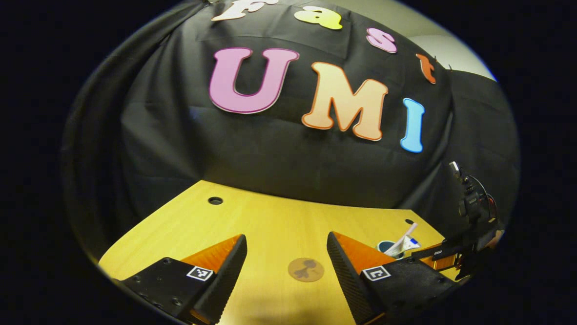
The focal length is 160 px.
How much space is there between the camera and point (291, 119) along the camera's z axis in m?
0.516

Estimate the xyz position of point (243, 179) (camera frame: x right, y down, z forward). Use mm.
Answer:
(-174, 74, 580)

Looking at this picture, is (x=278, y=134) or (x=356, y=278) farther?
(x=278, y=134)

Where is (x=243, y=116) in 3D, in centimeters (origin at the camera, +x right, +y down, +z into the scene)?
(-15.5, -18.1, 50.3)

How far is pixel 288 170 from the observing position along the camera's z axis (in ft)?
1.884

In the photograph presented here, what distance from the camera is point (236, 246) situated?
10.5 centimetres

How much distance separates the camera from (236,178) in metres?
0.578

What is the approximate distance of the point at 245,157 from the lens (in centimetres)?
55.1

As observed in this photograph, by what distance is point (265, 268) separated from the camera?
0.249 metres

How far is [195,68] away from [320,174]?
68.2 centimetres

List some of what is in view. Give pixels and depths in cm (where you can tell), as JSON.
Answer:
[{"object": "cup", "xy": [389, 246]}, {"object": "coaster", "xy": [306, 269], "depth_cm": 26.1}]

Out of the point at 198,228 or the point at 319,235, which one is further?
the point at 319,235

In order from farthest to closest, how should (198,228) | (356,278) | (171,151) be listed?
(171,151) > (198,228) > (356,278)

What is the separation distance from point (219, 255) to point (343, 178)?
57.2 centimetres

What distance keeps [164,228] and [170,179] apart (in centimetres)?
30.9

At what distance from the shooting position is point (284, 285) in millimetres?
208

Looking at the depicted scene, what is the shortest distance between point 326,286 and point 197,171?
616mm

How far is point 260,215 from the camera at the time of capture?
451 millimetres
